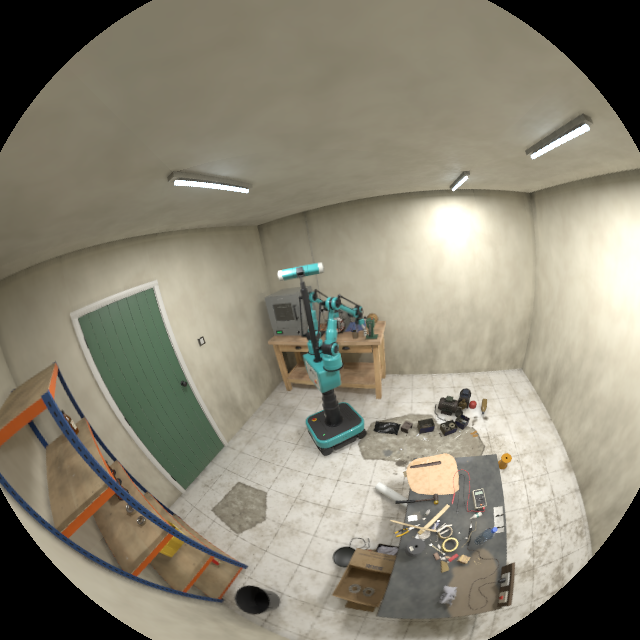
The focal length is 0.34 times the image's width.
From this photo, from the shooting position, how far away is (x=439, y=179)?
1562mm

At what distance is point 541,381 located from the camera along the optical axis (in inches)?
64.98

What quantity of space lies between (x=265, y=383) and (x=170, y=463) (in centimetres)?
181.9

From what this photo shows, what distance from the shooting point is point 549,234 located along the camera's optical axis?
1322 mm

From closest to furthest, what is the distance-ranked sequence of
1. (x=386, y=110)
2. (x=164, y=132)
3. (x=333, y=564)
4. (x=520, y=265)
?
(x=164, y=132) → (x=386, y=110) → (x=333, y=564) → (x=520, y=265)

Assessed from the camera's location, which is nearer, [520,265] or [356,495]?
[356,495]

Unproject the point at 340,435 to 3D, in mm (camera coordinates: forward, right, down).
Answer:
(1931, 202, 1136)

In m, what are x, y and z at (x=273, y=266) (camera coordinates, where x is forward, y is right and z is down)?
(3.166, -0.701, -0.807)

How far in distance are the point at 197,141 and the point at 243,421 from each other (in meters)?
2.930

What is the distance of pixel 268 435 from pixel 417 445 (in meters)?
1.712

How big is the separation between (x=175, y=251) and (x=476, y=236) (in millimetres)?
3358

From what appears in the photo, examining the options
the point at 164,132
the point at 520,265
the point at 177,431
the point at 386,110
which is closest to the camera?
the point at 164,132

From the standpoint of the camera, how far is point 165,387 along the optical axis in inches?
63.99

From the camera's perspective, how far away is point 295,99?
459mm

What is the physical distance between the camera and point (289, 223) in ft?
9.272

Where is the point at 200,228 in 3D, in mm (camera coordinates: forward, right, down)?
(2053, -1349, -1033)

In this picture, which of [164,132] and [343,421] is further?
[343,421]

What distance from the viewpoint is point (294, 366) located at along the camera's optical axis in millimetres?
3736

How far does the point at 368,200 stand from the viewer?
7.723 feet

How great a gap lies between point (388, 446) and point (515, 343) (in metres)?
2.306

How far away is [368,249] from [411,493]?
8.437 ft

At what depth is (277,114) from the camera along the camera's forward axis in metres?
0.533
